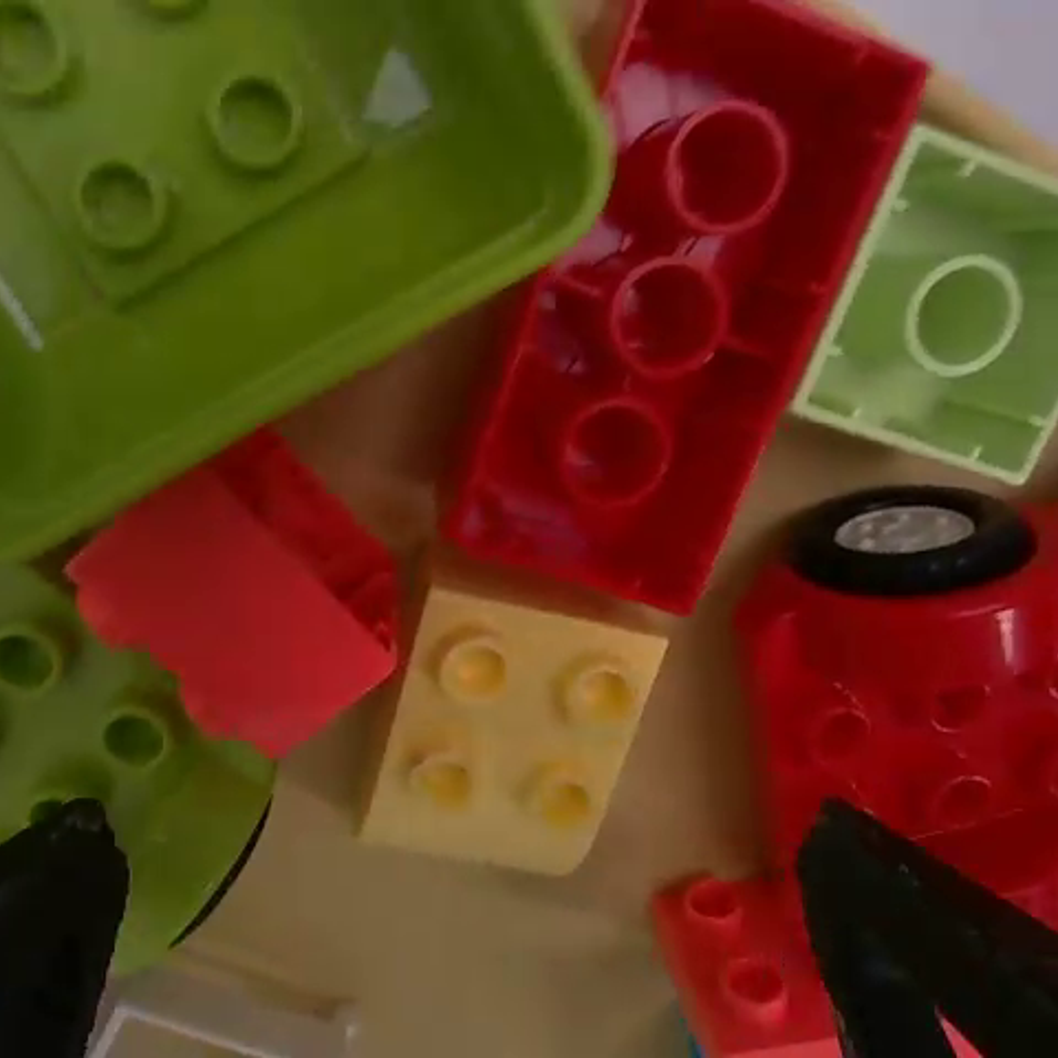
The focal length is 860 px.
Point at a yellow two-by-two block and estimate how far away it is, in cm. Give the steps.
Position in the image: (512, 732)
Edge pixels: (394, 704), (620, 772)
Size in the image = √((620 − 394)² + (772 − 704)²) = 236 px
True size ≈ 3.3 cm
Distance from the camera = focal length × true size ÷ size in the image = 860 × 3.3 ÷ 236 = 12.0 cm
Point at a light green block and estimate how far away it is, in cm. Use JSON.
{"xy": [962, 309], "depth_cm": 9.9}
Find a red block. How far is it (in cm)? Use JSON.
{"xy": [653, 333], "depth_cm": 9.8}
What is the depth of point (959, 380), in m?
0.102
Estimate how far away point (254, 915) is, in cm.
14.6
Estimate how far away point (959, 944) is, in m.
0.066
